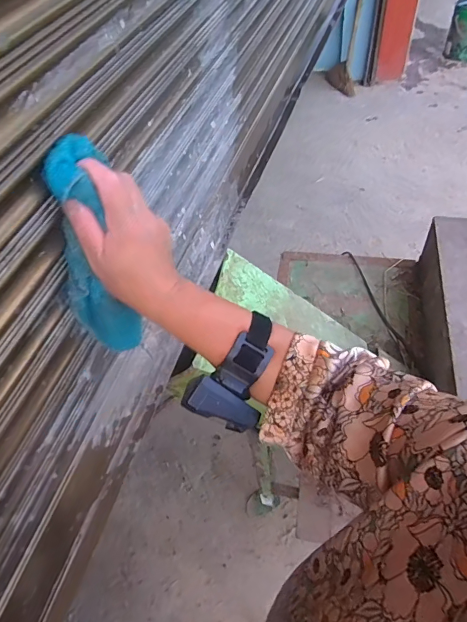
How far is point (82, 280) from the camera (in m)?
0.328
